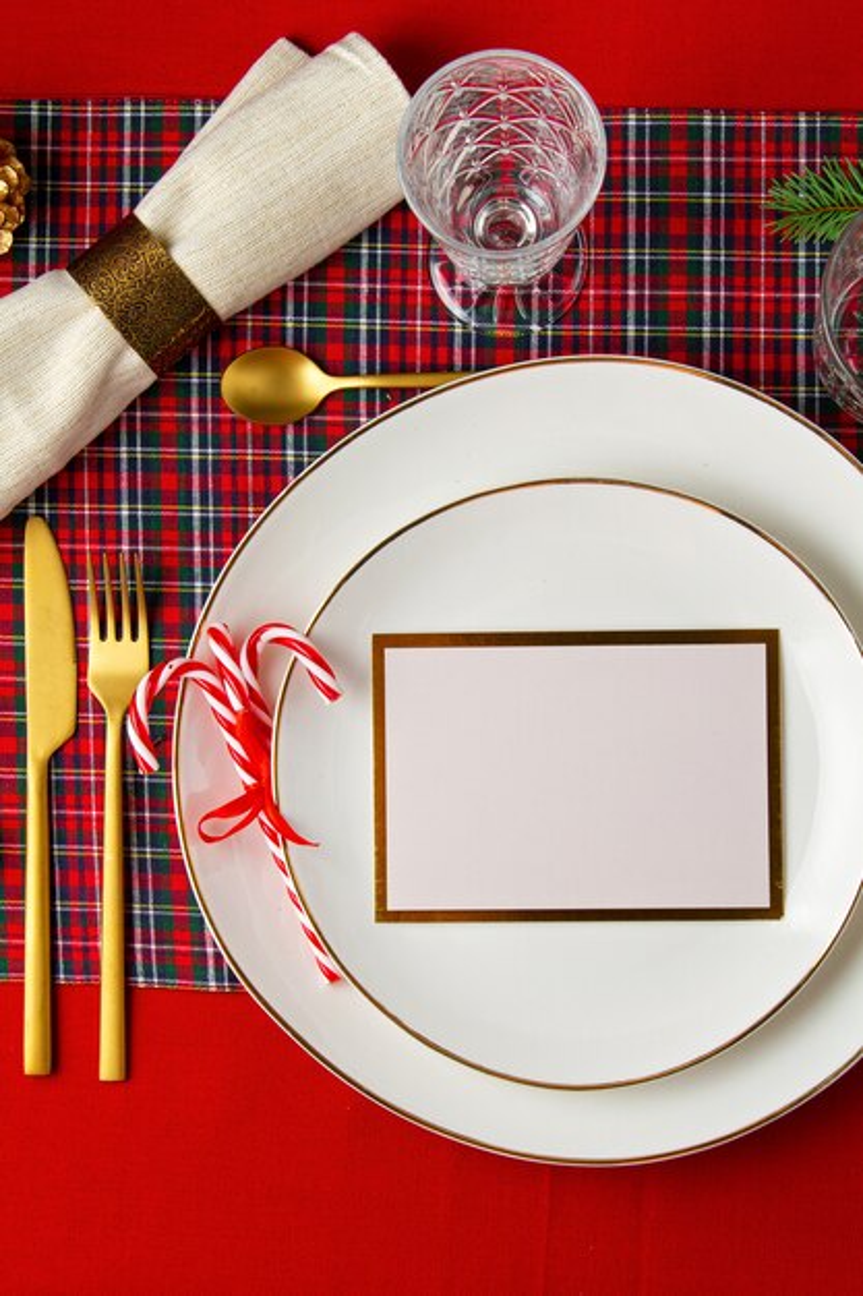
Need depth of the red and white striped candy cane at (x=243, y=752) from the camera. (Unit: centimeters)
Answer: 76.5 centimeters
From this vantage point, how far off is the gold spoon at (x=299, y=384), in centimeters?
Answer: 80.0 centimeters
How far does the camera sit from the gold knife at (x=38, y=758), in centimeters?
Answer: 80.6 centimeters
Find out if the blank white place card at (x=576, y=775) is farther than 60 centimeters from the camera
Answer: yes
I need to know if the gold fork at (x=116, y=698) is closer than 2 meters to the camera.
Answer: yes
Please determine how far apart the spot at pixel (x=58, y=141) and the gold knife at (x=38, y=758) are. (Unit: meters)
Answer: 0.243 meters
